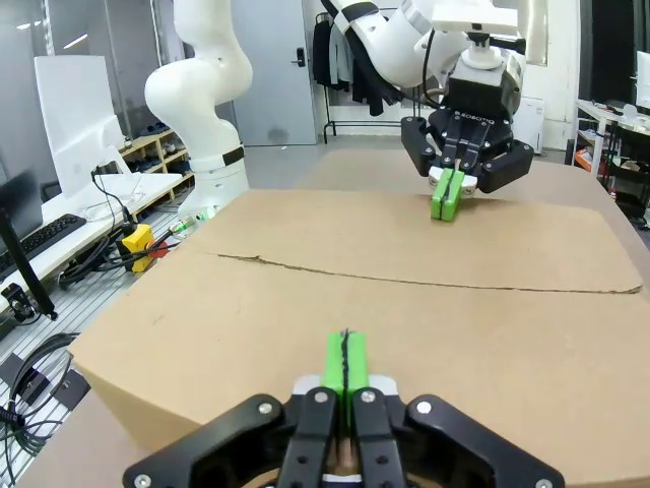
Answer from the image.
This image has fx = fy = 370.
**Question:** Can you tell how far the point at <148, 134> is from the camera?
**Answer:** About 2.727 m.

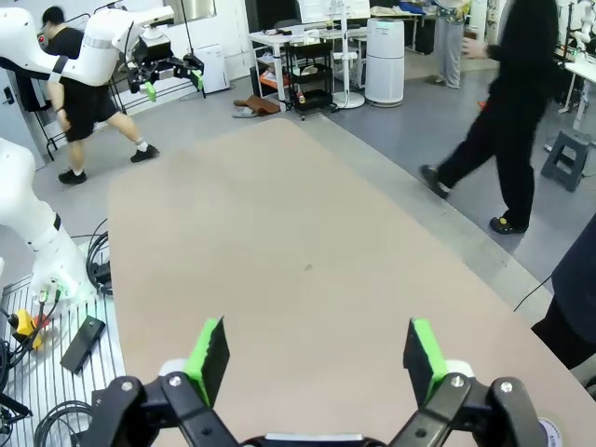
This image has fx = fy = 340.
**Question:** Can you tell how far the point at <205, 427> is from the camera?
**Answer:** About 0.075 m.

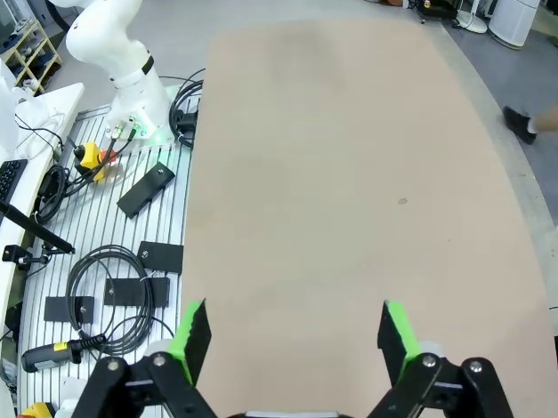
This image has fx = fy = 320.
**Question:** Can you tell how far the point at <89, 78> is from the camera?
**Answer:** About 2.195 m.

